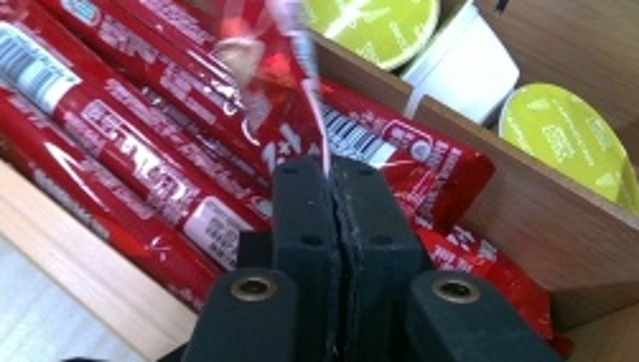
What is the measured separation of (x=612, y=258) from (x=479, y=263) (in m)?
0.031

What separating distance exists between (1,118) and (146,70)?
0.123 feet

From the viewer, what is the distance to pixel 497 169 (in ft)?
0.433

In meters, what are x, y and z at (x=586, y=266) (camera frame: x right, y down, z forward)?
(0.065, 0.021, 0.140)

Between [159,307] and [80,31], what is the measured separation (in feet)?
0.282

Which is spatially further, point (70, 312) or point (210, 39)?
point (70, 312)

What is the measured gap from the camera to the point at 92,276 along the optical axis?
10.8 cm

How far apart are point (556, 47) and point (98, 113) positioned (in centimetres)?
14.3

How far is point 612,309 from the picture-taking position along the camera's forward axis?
14.6cm

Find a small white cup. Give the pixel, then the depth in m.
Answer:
(464, 65), 0.164 m

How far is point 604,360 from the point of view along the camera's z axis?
0.444 feet

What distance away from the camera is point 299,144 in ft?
0.361

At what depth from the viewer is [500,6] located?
18.7 cm

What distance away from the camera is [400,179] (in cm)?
12.7

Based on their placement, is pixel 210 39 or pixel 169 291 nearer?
pixel 169 291

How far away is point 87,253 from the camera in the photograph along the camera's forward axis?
11.0 centimetres

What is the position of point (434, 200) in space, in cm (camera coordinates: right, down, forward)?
(2.6, 0.4, 13.1)

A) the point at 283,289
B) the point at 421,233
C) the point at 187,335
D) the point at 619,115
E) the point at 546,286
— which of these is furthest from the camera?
the point at 619,115
